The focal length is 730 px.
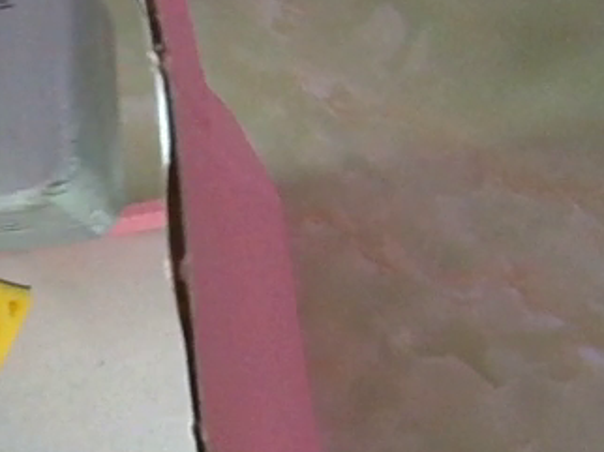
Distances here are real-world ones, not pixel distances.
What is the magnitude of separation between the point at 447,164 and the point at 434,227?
0.021 meters

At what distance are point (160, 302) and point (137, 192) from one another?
0.037 m

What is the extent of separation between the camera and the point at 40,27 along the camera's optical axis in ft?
0.302

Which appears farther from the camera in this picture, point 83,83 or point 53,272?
point 53,272

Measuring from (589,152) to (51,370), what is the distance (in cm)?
18.9

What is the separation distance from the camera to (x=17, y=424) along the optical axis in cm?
24.0

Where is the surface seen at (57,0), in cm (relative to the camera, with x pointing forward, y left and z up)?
(9.3, 3.1, 2.9)

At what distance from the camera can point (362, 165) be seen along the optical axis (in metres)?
0.239

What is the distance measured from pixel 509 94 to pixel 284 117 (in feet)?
0.232

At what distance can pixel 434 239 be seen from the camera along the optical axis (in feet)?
0.782

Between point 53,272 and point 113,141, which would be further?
point 53,272

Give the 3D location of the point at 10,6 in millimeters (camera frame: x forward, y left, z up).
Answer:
(92, 37, 28)

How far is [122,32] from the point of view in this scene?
0.242 meters

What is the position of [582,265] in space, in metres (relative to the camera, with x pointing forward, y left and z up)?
(0.237, -0.088, -0.013)

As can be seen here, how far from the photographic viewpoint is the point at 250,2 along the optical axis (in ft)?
0.790

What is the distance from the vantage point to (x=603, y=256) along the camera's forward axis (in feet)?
0.778

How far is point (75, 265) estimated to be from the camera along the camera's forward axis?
0.240m

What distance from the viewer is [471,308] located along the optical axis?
0.780 feet

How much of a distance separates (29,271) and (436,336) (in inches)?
5.40

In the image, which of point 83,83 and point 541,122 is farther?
point 541,122
